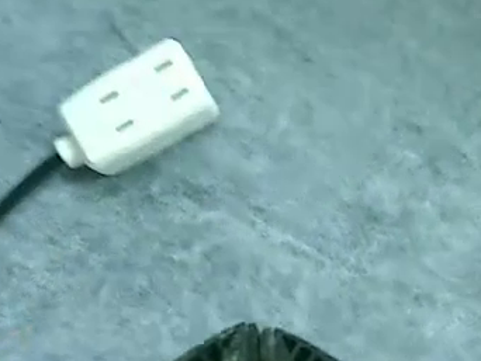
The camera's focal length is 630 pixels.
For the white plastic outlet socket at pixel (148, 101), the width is 3 centimeters.
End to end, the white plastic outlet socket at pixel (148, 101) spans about 6 centimeters.
